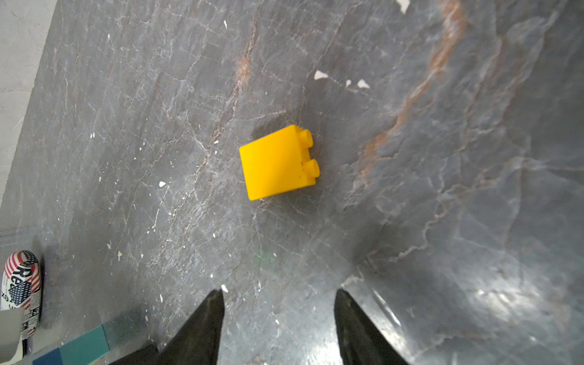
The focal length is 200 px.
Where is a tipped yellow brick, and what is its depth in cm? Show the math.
Pixel: (278, 163)
Edge pixels: (243, 170), (309, 153)
Span in pixels = √((309 - 243)² + (170 - 153)²) = 68 px
True span ≈ 4.1 cm
Depth = focal length · true span / span in pixels = 200 · 4.1 / 68 = 12.1 cm
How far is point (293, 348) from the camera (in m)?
0.130
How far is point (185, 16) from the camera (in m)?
0.168
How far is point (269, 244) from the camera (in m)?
0.136
